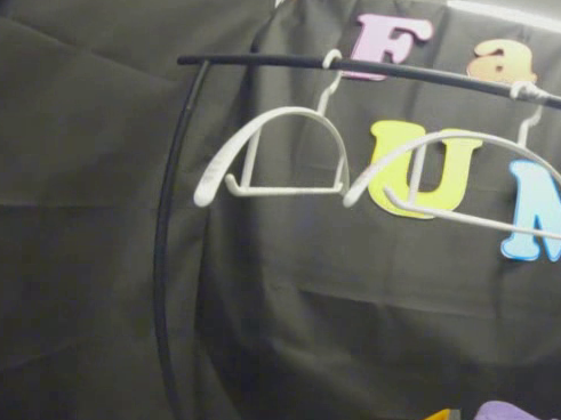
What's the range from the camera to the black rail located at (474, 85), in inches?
14.5

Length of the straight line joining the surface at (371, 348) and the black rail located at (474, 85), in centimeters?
78.8

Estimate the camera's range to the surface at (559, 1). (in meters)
1.678

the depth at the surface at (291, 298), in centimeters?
102.1

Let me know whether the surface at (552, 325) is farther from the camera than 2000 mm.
nope

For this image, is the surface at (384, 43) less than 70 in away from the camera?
yep

